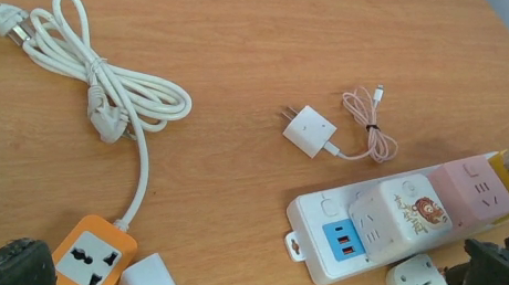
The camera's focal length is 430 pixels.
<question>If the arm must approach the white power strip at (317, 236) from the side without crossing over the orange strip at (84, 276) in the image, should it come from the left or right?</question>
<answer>right</answer>
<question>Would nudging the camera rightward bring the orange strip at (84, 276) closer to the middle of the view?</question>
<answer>no</answer>
